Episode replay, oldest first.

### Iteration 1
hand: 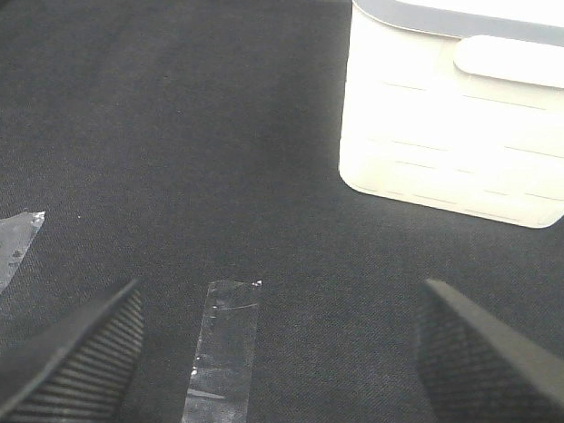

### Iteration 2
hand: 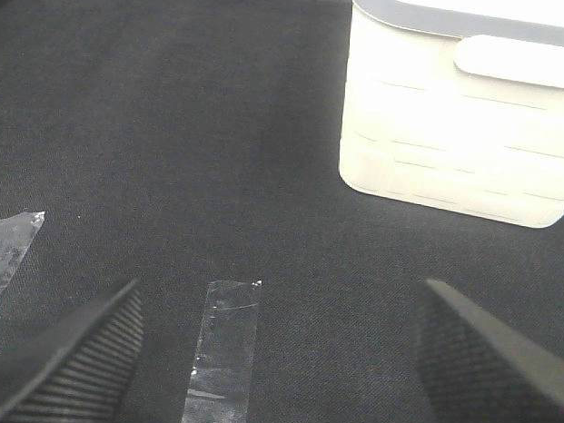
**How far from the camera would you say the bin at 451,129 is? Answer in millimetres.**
approx. 357 millimeters

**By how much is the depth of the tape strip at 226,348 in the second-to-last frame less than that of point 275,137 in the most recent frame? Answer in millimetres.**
142 millimeters

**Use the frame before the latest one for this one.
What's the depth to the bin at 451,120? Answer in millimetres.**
approx. 350 millimeters

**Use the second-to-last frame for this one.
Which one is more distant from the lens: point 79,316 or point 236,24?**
point 236,24

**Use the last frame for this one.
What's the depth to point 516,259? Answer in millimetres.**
approx. 412 millimeters

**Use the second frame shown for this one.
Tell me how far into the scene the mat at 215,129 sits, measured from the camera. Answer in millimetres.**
approx. 498 millimeters

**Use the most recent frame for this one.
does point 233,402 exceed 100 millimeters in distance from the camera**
yes

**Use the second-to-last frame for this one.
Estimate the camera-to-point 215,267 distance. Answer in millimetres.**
approx. 395 millimeters

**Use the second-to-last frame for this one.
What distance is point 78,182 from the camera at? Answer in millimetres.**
approx. 445 millimeters

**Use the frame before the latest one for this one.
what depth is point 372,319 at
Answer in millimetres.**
approx. 373 millimeters

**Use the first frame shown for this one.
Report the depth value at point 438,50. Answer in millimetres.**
approx. 306 millimeters

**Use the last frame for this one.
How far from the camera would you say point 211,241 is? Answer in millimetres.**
approx. 411 millimeters

